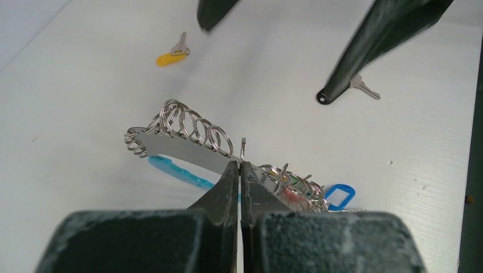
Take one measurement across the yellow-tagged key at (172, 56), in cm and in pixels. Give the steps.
Real size: about 4.8 cm
Endpoints: (156, 62), (185, 53)
Size in the image = sqrt((185 - 156)^2 + (62 - 53)^2) = 30 px
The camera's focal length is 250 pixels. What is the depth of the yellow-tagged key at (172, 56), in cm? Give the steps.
Distance from the camera = focal length * real size / size in the image = 250 * 4.8 / 30 = 40.0 cm
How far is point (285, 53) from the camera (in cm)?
34.8
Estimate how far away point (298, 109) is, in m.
0.306
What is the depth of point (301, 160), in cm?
27.7
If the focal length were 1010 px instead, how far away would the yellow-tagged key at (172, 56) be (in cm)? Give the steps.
Distance from the camera = focal length * real size / size in the image = 1010 * 4.8 / 30 = 161.6 cm
